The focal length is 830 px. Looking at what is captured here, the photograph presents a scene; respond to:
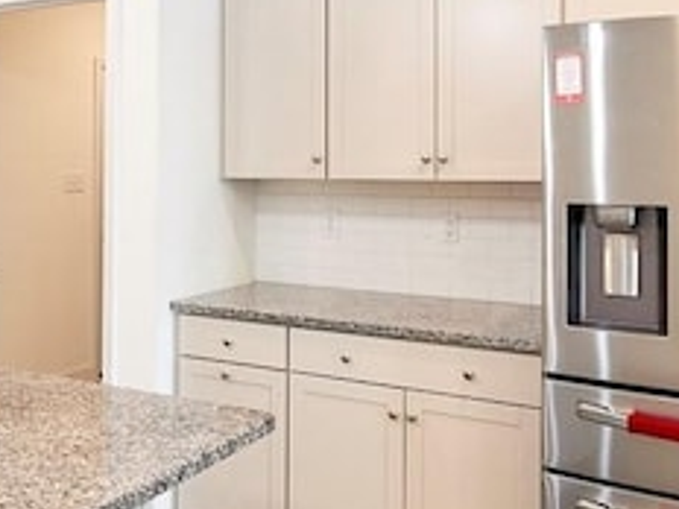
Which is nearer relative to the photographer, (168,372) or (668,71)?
(668,71)

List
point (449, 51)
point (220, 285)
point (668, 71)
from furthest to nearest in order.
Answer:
point (220, 285)
point (449, 51)
point (668, 71)

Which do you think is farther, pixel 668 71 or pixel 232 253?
pixel 232 253

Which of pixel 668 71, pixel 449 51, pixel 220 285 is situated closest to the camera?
pixel 668 71

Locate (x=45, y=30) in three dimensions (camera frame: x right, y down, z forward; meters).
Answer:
(-1.67, -1.27, 4.50)

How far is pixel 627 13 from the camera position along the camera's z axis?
2630mm

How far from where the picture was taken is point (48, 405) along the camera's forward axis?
1762mm

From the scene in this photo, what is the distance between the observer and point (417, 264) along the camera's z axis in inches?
133

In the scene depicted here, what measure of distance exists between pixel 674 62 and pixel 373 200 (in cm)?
155

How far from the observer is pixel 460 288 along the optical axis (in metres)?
3.31

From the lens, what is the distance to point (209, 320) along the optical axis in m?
3.11

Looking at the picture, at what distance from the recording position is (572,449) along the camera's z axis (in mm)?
2316

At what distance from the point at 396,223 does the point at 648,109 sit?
4.67 feet

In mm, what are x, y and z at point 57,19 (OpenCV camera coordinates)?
(-1638, -1367, 4602)

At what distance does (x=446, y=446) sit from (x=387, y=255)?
2.97 feet

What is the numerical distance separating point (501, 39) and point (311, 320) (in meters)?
1.16

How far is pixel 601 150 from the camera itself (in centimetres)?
218

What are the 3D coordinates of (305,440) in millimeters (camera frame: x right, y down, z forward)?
(-128, 635, 3008)

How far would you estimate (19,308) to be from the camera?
173 inches

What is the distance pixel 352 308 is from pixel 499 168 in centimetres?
73

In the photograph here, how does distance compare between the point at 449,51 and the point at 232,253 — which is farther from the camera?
the point at 232,253

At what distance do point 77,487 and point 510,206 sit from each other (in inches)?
86.5

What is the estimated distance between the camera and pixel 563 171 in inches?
88.1
